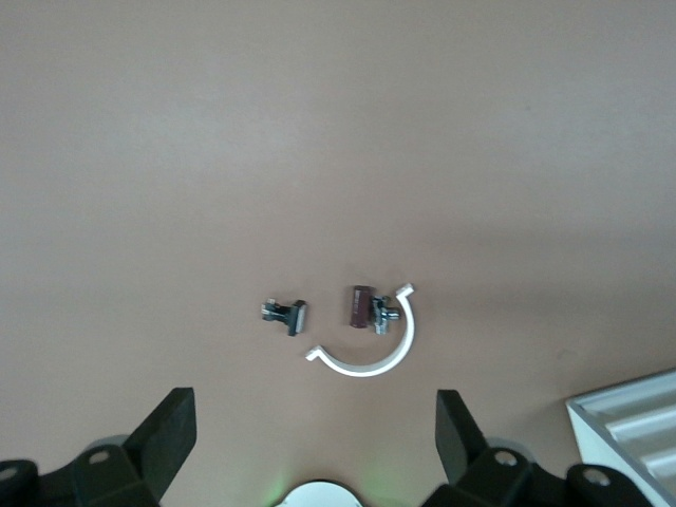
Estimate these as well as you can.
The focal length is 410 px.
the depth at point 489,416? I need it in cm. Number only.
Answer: 67.5
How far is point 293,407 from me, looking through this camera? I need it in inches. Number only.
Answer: 26.9
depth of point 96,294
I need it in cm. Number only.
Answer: 65.5
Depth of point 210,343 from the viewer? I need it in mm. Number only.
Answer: 667
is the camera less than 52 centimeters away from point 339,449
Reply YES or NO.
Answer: NO.
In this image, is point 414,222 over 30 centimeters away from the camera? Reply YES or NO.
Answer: YES.
